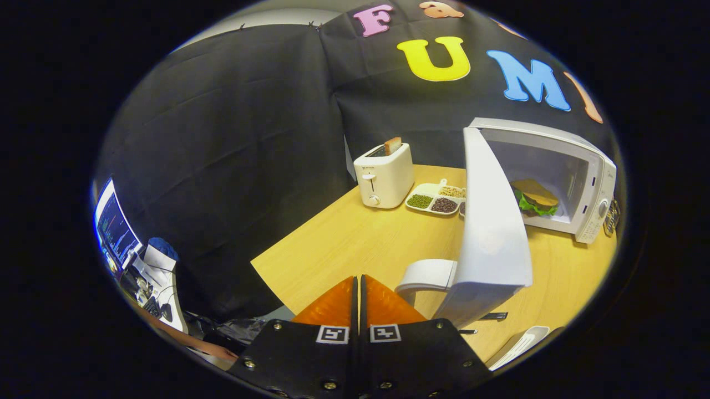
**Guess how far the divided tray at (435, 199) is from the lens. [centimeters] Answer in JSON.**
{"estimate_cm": 50.1}

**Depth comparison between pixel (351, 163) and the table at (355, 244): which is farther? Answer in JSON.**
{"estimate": "pixel (351, 163)"}

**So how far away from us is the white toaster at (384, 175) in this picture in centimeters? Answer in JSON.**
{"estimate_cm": 46.4}

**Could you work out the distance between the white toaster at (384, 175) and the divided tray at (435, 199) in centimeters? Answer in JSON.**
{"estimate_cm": 17.7}

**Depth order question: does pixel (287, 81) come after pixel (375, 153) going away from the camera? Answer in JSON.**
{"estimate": true}

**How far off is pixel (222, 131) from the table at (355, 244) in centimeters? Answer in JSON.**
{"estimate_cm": 69.7}

